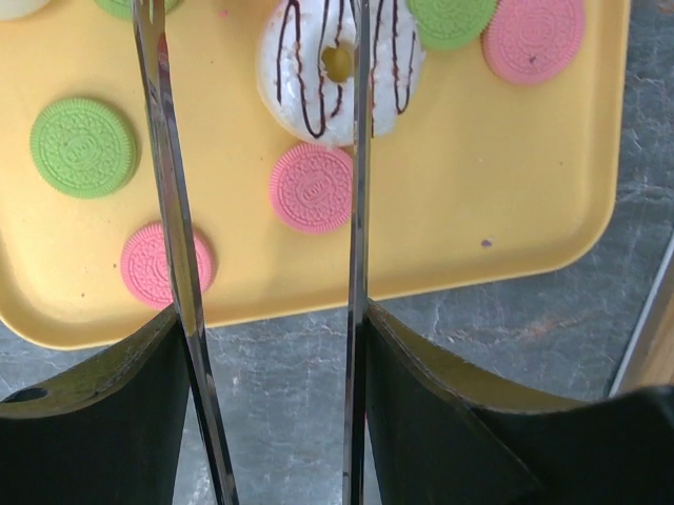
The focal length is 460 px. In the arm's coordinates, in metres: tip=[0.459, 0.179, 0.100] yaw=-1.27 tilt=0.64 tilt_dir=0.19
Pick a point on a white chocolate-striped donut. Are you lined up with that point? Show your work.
White chocolate-striped donut: at (331, 63)
Going straight down, the gripper lands at: (262, 250)
Offset right in the image ≈ 0.027 m
Offset up in the image ≈ 0.083 m
Image right, in the arm's axes = (cos(yaw), sin(yaw)) = (cos(-1.27), sin(-1.27)) = (0.296, -0.955)
Image up, in the arm's axes = (-sin(yaw), cos(yaw)) = (0.955, 0.296)
Move = offset right × image right + offset up × image up = 0.027 × (0.296, -0.955) + 0.083 × (0.955, 0.296) = (0.087, -0.001) m
New position = tip + move = (0.459, 0.179) + (0.087, -0.001) = (0.546, 0.178) m
Distance to move = √(0.087² + (-0.001)²) = 0.087 m
Lined up (within 0.02 m)? 0.087 ≥ 0.02, so no
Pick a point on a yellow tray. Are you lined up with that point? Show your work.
Yellow tray: at (468, 210)
Going straight down, the gripper lands at: (262, 250)
Offset right in the image ≈ 0.104 m
Offset up in the image ≈ 0.019 m
Image right, in the arm's axes = (cos(yaw), sin(yaw)) = (cos(-1.27), sin(-1.27)) = (0.296, -0.955)
Image up, in the arm's axes = (-sin(yaw), cos(yaw)) = (0.955, 0.296)
Move = offset right × image right + offset up × image up = 0.104 × (0.296, -0.955) + 0.019 × (0.955, 0.296) = (0.049, -0.094) m
New position = tip + move = (0.459, 0.179) + (0.049, -0.094) = (0.508, 0.085) m
Distance to move = √(0.049² + (-0.094)²) = 0.106 m
Lined up (within 0.02 m)? 0.106 ≥ 0.02, so no
